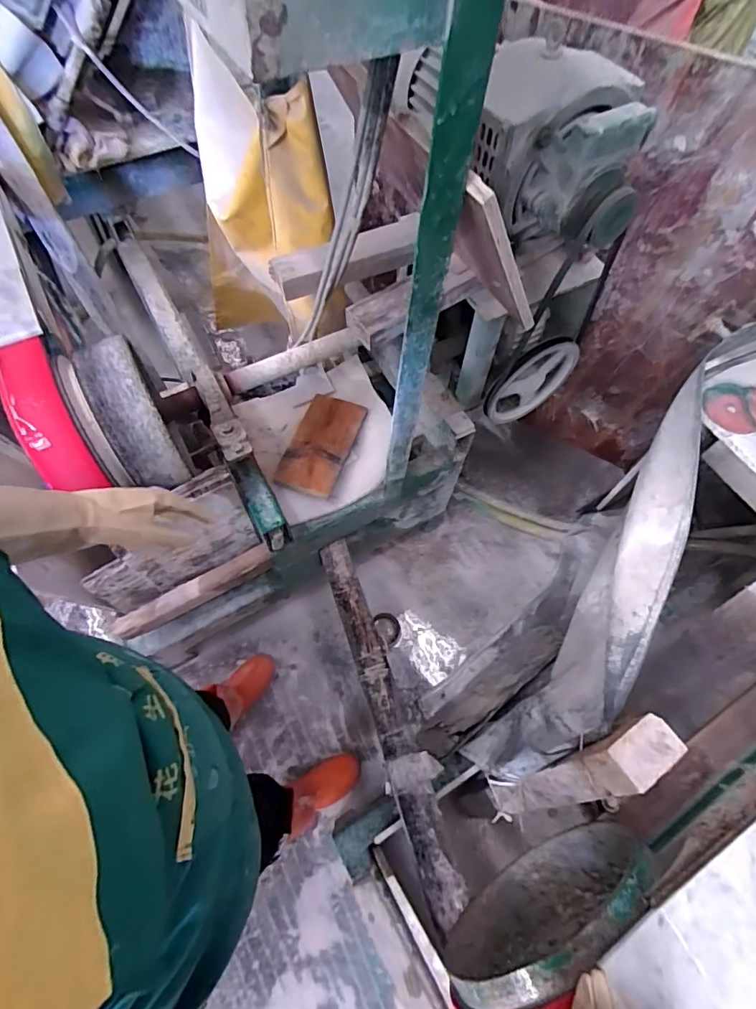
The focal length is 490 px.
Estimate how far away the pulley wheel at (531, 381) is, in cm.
99.1
